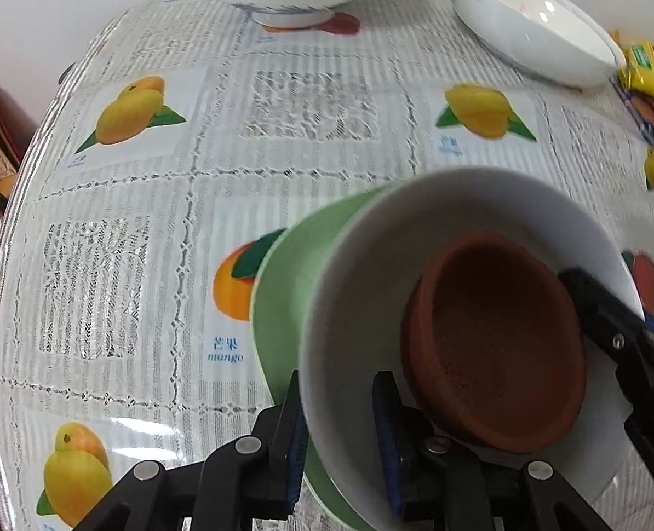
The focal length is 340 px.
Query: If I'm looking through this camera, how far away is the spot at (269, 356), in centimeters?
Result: 10.5 centimeters
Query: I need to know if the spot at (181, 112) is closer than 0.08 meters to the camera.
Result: nope
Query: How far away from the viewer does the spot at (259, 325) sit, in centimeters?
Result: 11.0 centimeters
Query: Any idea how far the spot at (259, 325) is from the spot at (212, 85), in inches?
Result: 7.1 inches
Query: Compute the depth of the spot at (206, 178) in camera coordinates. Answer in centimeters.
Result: 17.4 centimeters
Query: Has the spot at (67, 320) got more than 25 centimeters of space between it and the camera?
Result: nope
